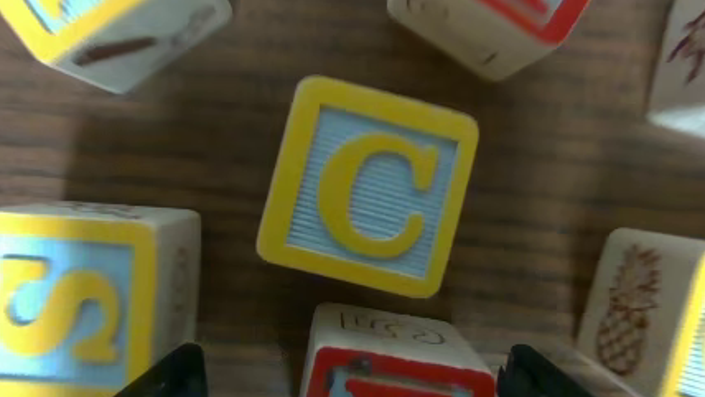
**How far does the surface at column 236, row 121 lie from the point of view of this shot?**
I'd estimate 11.2 centimetres.

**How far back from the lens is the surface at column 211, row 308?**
That's 11.3 centimetres.

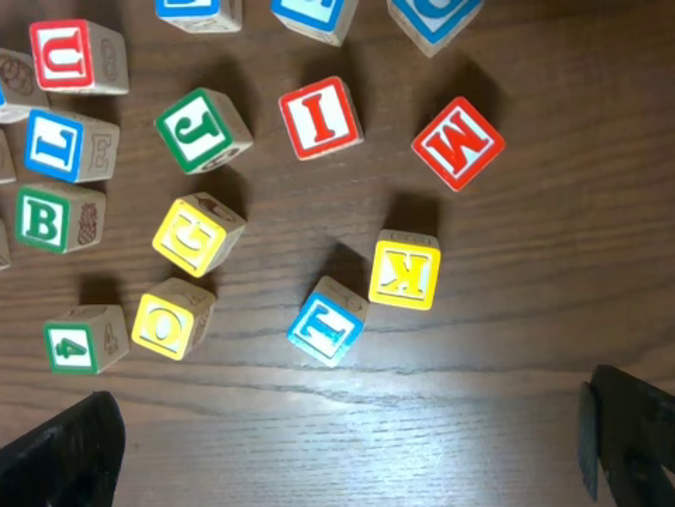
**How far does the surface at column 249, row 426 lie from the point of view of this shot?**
I'd estimate 28.0 centimetres.

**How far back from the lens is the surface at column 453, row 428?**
That's 26.1 centimetres.

